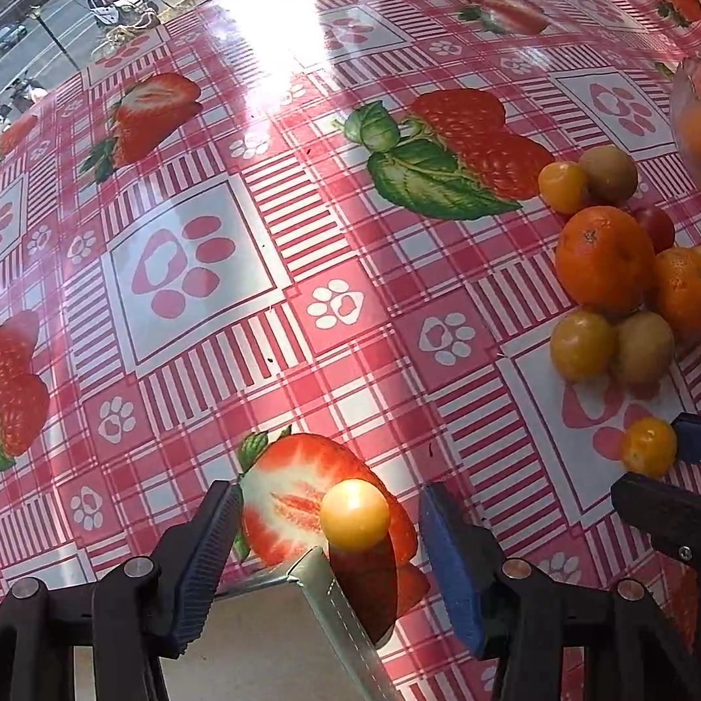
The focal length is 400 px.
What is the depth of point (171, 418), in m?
0.14
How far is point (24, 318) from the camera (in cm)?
16.6
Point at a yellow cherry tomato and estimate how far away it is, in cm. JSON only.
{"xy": [355, 510], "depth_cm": 11.1}
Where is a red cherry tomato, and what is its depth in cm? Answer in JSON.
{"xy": [652, 218], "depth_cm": 11.2}
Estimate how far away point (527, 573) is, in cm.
7.1
